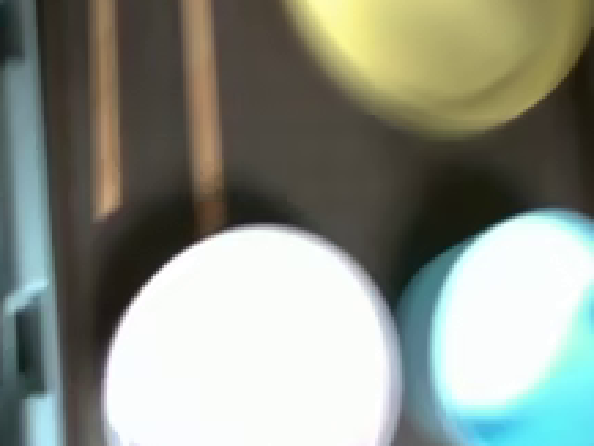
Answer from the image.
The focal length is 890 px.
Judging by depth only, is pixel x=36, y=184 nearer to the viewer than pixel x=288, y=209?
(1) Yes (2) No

1

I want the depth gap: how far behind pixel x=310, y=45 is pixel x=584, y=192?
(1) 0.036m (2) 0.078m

2

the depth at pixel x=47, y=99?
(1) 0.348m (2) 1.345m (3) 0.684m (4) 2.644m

1

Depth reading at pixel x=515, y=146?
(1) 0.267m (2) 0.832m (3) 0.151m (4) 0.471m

4

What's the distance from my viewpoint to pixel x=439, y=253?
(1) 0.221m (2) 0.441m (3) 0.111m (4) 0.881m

2

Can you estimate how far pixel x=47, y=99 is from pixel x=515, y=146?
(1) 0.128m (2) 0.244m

2

